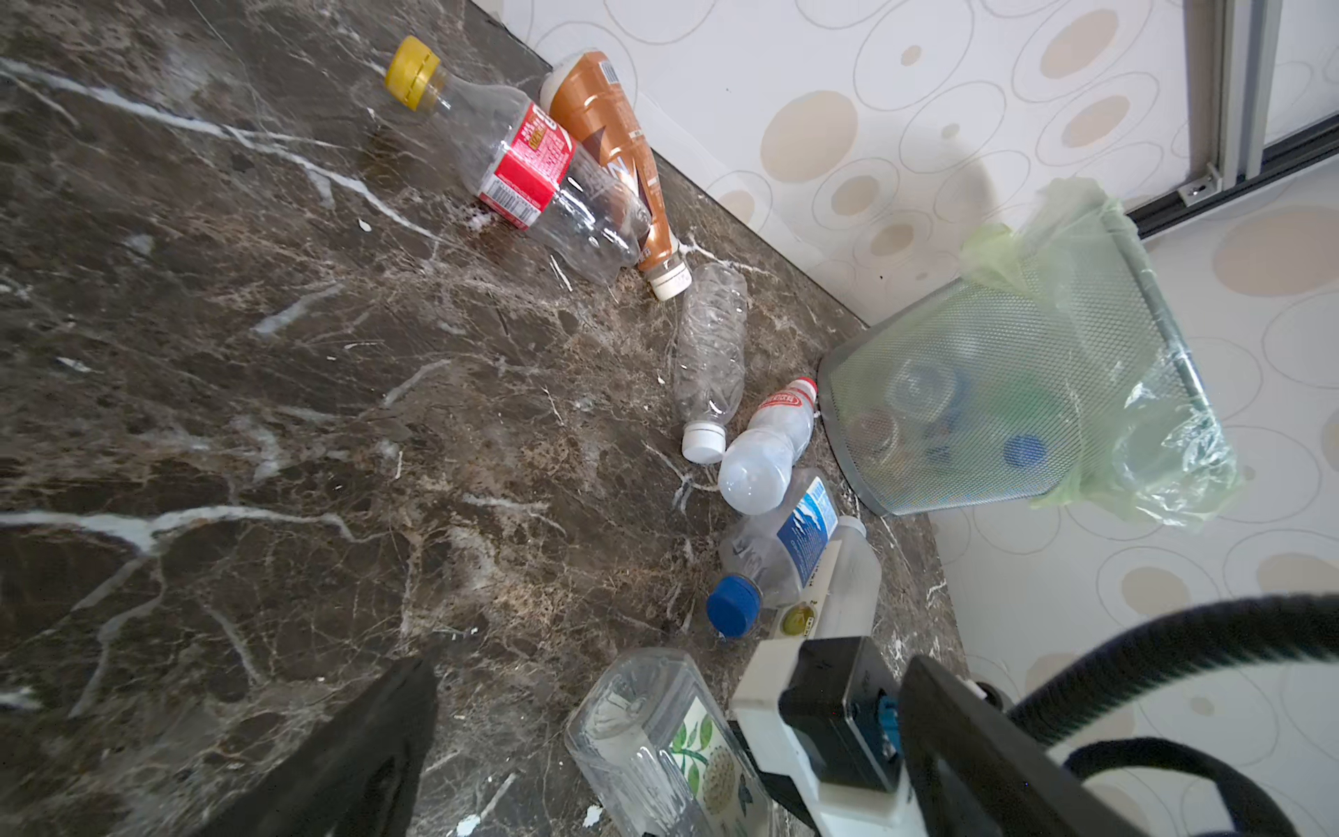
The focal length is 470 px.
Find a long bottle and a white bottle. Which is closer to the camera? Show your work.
Long bottle: pixel (513, 158), depth ≈ 25.9 cm
White bottle: pixel (760, 460), depth ≈ 32.5 cm
Comparison: 25.9 < 32.5
Answer: long bottle
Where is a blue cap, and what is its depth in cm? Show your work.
Pixel: (736, 600)
Edges: (717, 630), (750, 583)
Apparent span = √((750 - 717)² + (630 - 583)²) = 57 px
True span ≈ 3.5 cm
Distance = focal length × true span / apparent span = 470 × 3.5 / 57 = 28.9 cm
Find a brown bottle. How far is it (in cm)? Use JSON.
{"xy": [583, 100], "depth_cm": 32.1}
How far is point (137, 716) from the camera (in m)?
0.144
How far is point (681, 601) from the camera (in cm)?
31.1
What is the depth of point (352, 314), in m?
0.224
